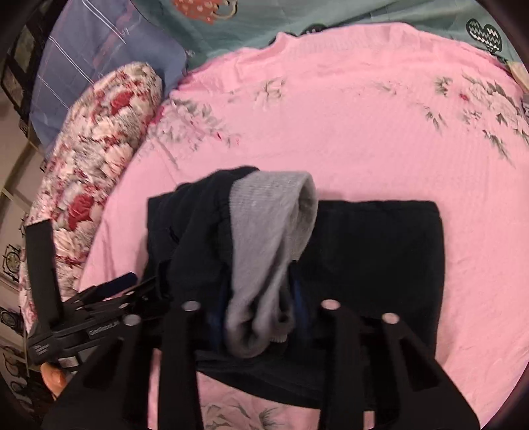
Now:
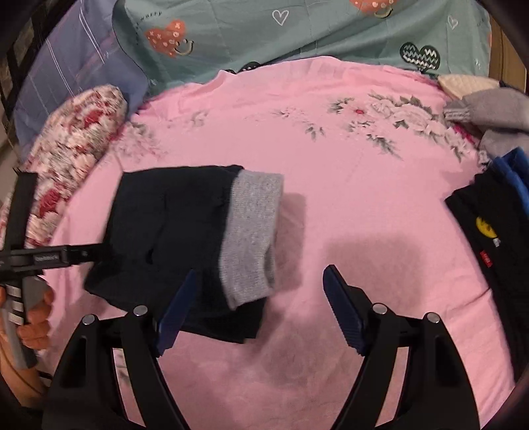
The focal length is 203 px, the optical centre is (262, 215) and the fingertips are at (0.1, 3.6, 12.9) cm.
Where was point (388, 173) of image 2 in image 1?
[510, 185]
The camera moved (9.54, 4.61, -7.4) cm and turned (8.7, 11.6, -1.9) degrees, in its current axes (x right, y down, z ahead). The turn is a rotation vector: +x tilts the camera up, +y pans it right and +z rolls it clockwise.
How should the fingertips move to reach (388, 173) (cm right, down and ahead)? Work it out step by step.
Match in image 1: (510, 185)
Lens distortion: too large to triangulate
Depth by eye ≈ 21.7 cm
Right of the camera ≈ 16.1 cm
Down from the camera ≈ -5.3 cm
From the fingertips = (right, down, depth) - fingertips = (16.1, -5.3, 21.7) - (0.1, 3.6, 12.9) = (16.0, -8.9, 8.8) cm
If I closed now, would that point be between the fingertips? no
